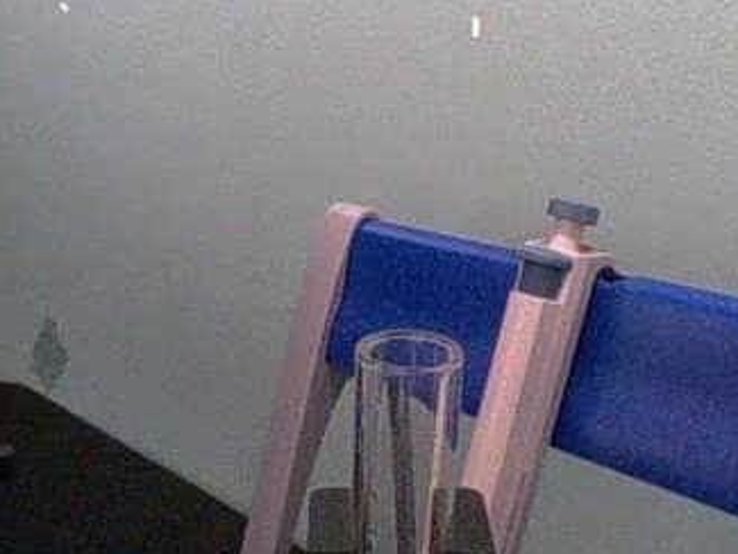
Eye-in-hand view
How far off is the surface at (228,103) from whoever took this picture (cm)? No need to be exact.
=> The depth is 62 cm.
Determine the distance from the surface at (219,207) to the surface at (532,546). (Unit: cm) No need to be exact.
=> approx 32 cm
From where the camera sits, does the surface at (686,552) lie nearer than the surface at (173,330)? Return a boolean.
=> true
Tell me how far into the scene the surface at (680,275) sits, measured from the camera. (Unit: cm) No need to be exact.
=> 42 cm from the camera.
what's the gap in depth from the surface at (428,457) to the surface at (219,207)
(Unit: cm) No need to be exact.
=> About 51 cm.
